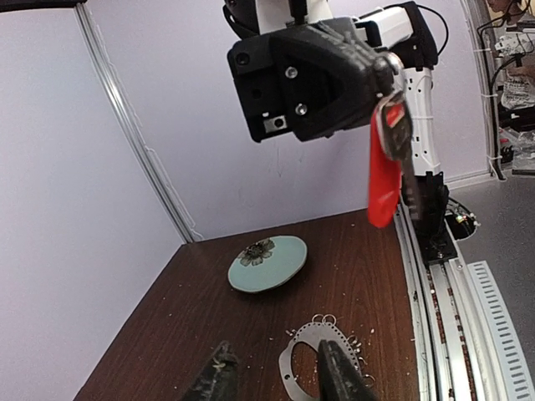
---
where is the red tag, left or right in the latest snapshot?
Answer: right
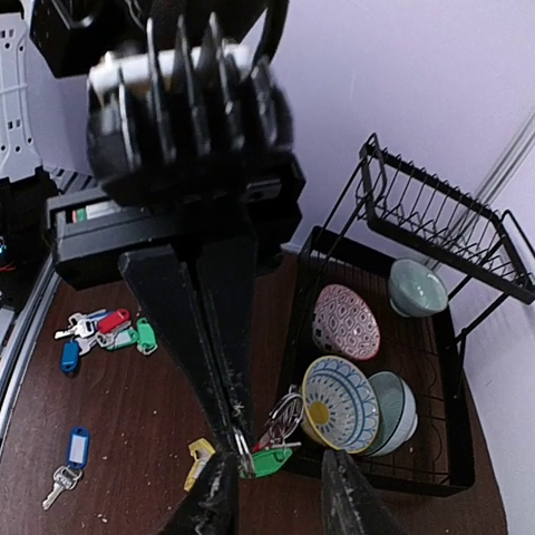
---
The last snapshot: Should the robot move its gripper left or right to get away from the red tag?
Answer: right
